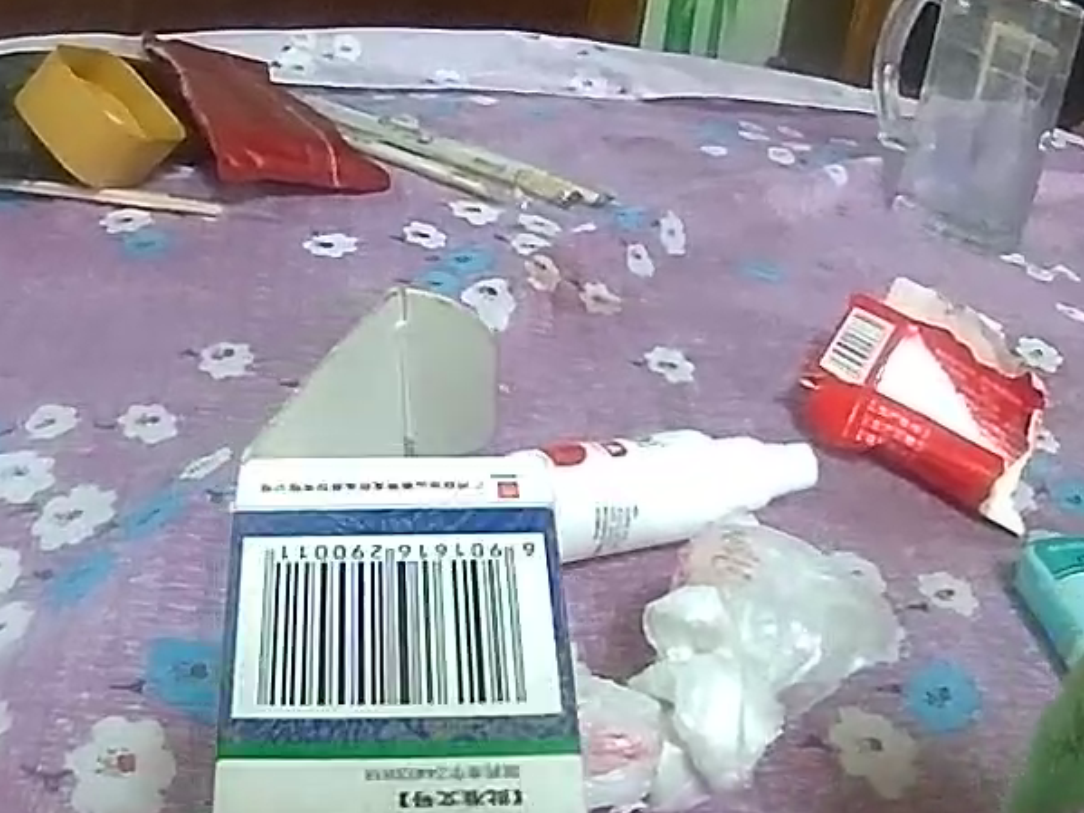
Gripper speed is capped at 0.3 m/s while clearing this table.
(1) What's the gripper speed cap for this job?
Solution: 0.3 m/s
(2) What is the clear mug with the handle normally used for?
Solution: It is used for holding drinks.
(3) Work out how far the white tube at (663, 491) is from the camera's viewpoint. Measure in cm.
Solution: 28.7 centimeters.
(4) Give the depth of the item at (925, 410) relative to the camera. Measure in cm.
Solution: Its depth is about 35.5 centimeters.
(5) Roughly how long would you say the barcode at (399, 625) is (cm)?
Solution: It comes to about 3.1 centimeters.
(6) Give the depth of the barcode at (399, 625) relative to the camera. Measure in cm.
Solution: The barcode at (399, 625) sits about 11.1 centimeters away.
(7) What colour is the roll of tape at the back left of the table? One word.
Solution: Yellow
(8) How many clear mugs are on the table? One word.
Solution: One
